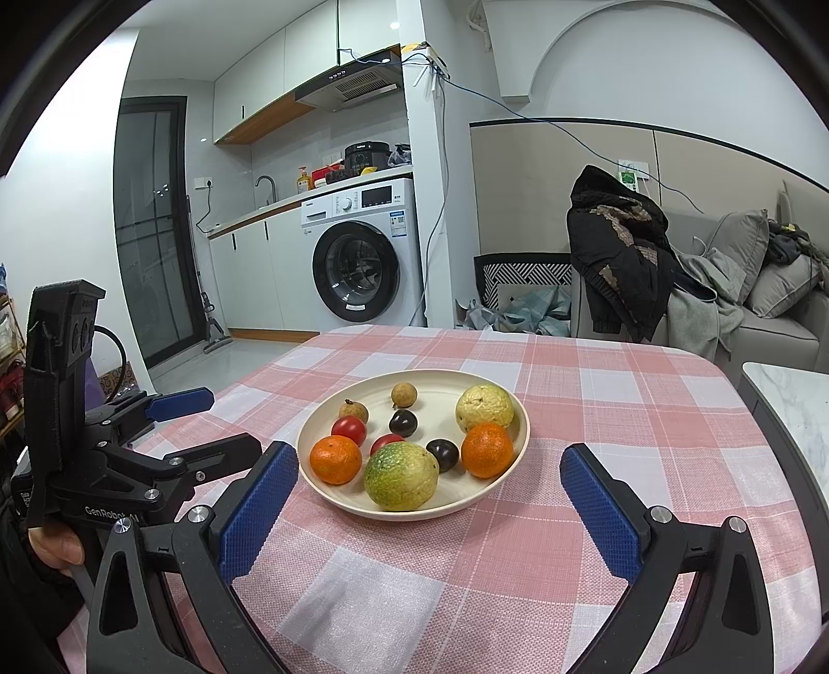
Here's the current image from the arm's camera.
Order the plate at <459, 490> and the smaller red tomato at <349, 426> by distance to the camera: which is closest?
The plate

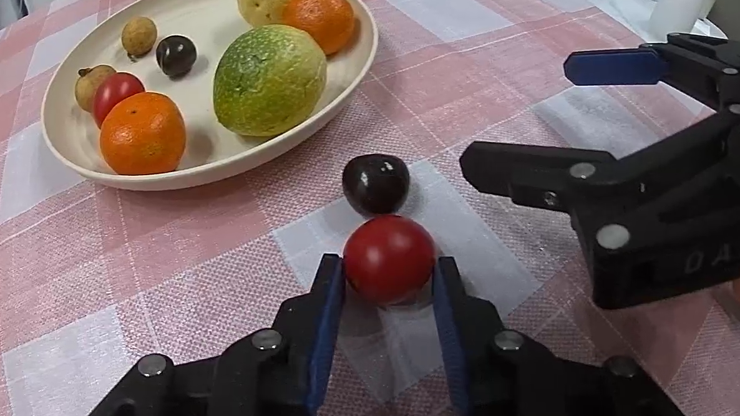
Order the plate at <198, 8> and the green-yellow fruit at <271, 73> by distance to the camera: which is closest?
The green-yellow fruit

